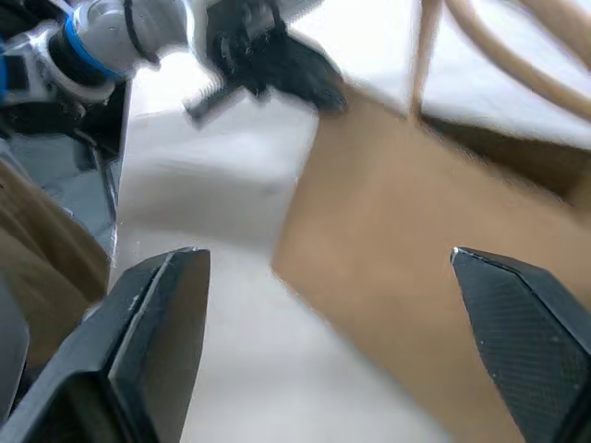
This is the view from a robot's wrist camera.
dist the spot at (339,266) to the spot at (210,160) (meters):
0.194
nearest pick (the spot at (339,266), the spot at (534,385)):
spot at (534,385)
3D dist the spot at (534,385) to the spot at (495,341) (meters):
0.013
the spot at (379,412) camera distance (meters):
0.175
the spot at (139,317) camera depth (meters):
0.062
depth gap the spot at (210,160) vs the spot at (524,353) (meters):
0.272
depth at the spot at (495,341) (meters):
0.080
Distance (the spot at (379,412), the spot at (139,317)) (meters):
0.152
